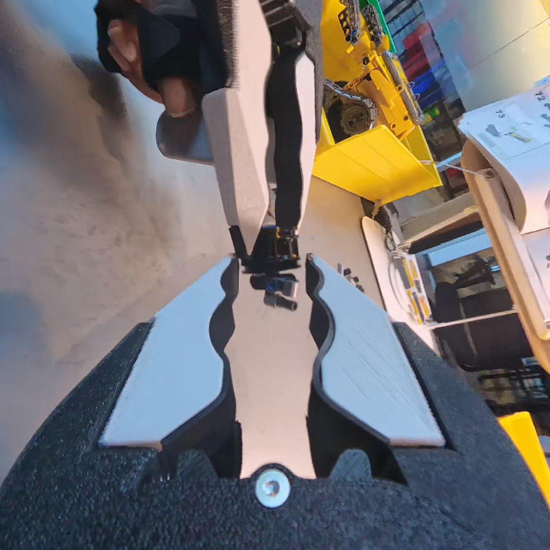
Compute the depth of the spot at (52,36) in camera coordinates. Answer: 18.5 cm
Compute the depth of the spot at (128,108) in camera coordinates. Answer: 20.9 cm
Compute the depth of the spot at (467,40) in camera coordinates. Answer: 396.6 cm
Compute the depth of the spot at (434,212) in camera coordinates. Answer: 248.7 cm
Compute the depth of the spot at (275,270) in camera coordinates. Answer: 14.5 cm
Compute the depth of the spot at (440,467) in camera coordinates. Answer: 5.6 cm
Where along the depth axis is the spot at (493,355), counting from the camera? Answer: 186.9 cm
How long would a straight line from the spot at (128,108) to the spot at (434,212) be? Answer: 268.4 cm
